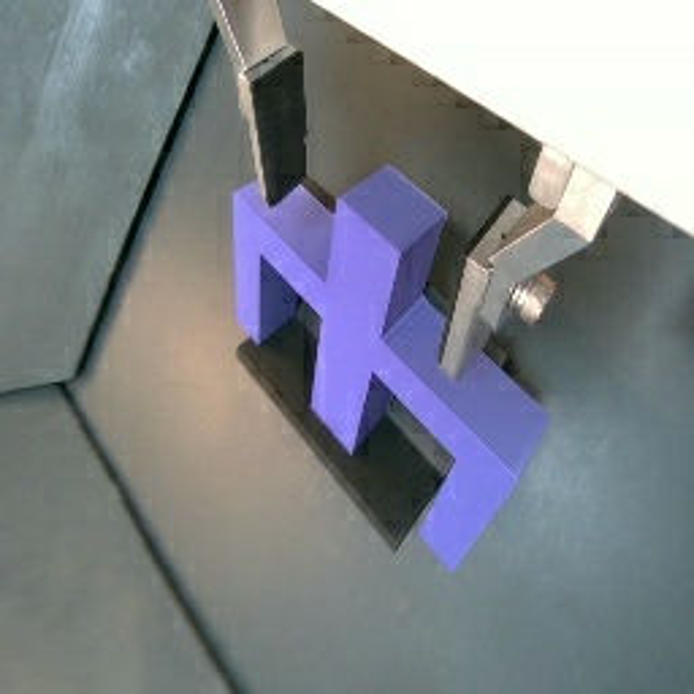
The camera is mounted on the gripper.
- Straight-line distance, the spot at pixel column 74, row 540 to the spot at pixel column 104, row 633 (inches)?
- 2.3 in
- What depth does the camera see the spot at pixel column 66, row 619 at (inches)?
- 11.2 in
- how much behind the spot at pixel column 323, row 486 is the spot at pixel column 204, row 134
Answer in inches.
- 2.0 in
- The spot at pixel column 74, row 540 closer than 5.1 in to the lens? (Y/N)
- N
